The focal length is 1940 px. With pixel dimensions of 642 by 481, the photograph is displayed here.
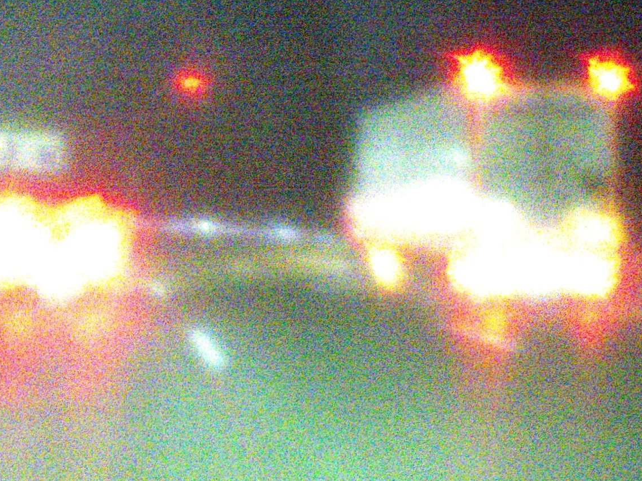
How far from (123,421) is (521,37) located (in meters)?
18.9

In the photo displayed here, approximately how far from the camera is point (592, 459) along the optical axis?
40.0 feet

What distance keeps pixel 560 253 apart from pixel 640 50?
360 cm

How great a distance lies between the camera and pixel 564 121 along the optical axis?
3232cm

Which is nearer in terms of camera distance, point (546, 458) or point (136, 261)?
point (546, 458)

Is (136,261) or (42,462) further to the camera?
(136,261)

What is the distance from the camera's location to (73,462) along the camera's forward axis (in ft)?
40.1

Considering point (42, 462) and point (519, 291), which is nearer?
point (42, 462)

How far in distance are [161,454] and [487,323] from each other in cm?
2023

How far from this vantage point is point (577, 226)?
106ft

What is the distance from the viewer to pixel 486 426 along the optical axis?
1489 cm

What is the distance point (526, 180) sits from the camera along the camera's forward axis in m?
32.3

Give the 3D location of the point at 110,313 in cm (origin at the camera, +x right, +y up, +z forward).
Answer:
(-346, -118, 3172)

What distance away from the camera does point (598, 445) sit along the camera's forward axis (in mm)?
12947

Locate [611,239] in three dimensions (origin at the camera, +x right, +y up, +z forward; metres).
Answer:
(4.83, 0.01, 32.53)

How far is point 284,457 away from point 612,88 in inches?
823

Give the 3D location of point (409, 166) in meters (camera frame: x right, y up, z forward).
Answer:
(1.47, 1.21, 32.25)

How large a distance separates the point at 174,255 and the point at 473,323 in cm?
508

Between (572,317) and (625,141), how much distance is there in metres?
3.04

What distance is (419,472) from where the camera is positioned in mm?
11863

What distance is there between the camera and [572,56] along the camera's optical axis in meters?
32.3
